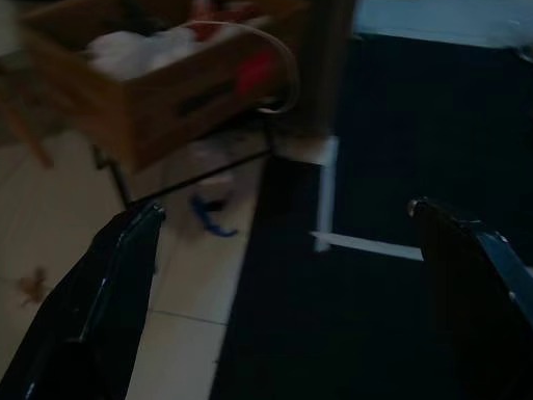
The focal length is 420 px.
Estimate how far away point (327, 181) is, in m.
1.205
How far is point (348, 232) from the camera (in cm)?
107.7
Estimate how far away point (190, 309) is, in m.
0.930
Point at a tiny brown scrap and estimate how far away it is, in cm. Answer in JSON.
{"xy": [30, 286], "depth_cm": 95.6}
